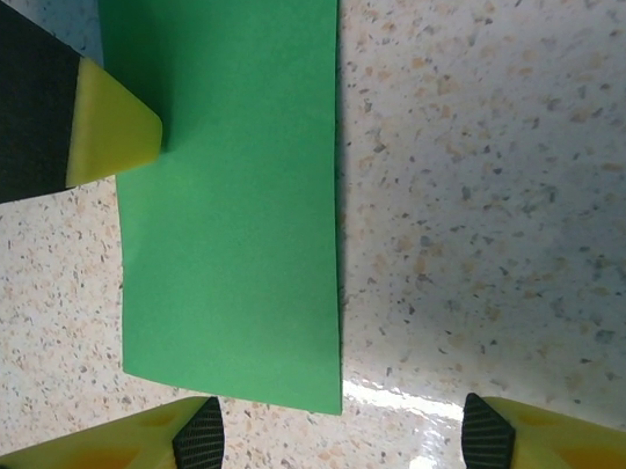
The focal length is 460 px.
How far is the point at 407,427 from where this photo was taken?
4.77 inches

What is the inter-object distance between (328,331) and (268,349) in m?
0.024

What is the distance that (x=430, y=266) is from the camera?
0.380 feet

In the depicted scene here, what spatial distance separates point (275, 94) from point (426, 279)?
7.0 centimetres

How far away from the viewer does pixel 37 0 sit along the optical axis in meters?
0.202

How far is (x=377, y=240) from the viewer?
0.123 m

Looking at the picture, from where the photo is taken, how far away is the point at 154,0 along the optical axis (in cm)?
16.2

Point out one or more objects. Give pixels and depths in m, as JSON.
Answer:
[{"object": "sheet", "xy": [230, 224], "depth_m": 0.150}]

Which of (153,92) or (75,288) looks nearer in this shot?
(153,92)

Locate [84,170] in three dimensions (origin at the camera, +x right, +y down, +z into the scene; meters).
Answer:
(-0.063, -0.017, 0.128)

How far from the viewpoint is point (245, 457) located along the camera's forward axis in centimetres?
15.3

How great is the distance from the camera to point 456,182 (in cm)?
11.1

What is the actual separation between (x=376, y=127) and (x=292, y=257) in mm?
45

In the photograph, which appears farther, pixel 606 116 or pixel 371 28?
pixel 371 28

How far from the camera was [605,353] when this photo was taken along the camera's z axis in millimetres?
95

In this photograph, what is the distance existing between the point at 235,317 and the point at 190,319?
2.1cm

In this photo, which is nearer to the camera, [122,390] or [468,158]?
[468,158]

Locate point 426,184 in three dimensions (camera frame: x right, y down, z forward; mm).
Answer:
(29, -13, 115)
